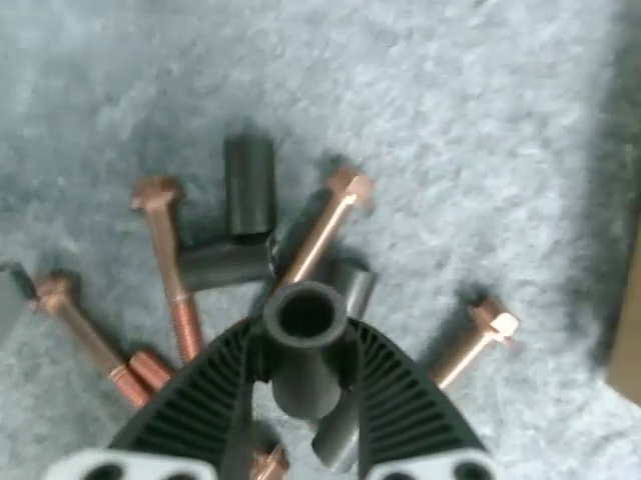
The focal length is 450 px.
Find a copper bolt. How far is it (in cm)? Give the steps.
Location: (154, 192)
Endpoints: (153, 176), (175, 334)
Apparent size = √((175 − 153)² + (334 − 176)²) = 160 px
Physical size ≈ 6.1 cm
Depth = focal length × physical size ÷ apparent size = 450 × 6.1 ÷ 160 = 17.2 cm
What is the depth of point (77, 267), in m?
0.18
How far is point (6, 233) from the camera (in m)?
0.18
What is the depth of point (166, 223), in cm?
16.9
